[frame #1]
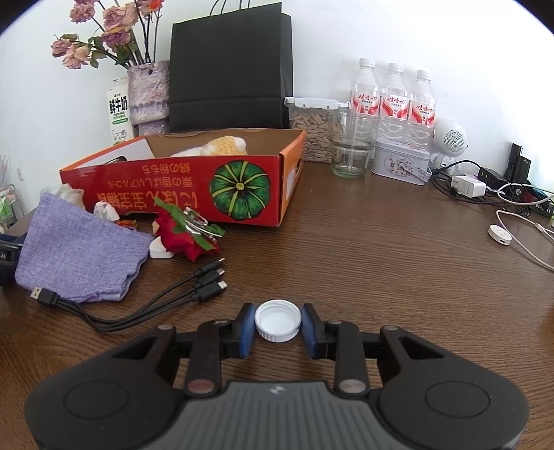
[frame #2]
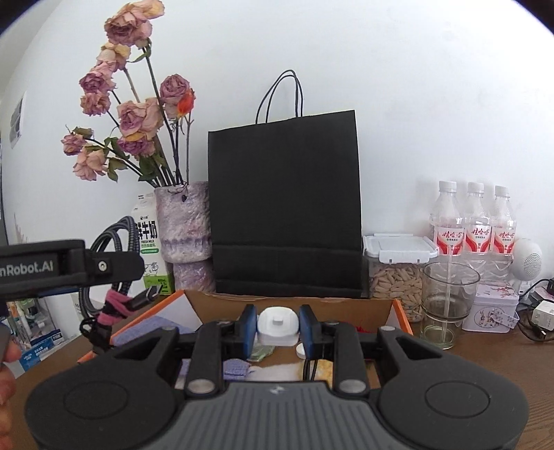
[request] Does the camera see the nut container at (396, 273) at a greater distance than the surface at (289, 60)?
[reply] No
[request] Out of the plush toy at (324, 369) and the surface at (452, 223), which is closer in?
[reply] It looks like the plush toy at (324, 369) is nearer.
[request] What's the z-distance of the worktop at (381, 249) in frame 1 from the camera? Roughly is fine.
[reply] That's 243 millimetres.
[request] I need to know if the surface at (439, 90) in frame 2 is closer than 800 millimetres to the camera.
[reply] Yes
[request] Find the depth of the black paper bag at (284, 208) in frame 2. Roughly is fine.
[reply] The black paper bag at (284, 208) in frame 2 sits about 387 millimetres away.
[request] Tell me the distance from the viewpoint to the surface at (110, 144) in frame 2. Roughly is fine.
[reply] Close to 422 millimetres.
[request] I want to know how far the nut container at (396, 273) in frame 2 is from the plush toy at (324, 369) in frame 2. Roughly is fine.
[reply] My estimate is 207 millimetres.
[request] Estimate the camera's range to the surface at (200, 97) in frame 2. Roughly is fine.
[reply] About 483 millimetres.
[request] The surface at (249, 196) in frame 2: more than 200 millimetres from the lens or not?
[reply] Yes
